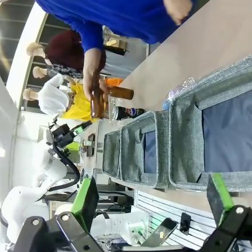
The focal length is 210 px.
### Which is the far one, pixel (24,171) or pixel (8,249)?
Pixel (24,171)

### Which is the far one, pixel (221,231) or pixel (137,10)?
Pixel (137,10)

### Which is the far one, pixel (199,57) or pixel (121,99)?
Pixel (121,99)

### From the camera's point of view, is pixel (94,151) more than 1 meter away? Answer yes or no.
Yes

